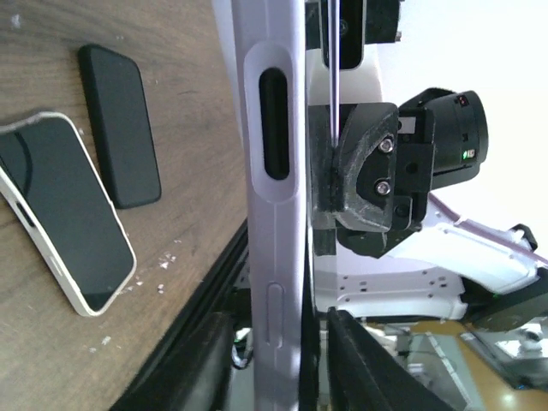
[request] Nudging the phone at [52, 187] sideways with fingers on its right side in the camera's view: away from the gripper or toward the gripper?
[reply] away from the gripper
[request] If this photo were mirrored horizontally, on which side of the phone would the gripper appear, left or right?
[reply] left
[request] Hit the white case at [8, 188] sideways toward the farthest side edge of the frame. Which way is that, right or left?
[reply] right
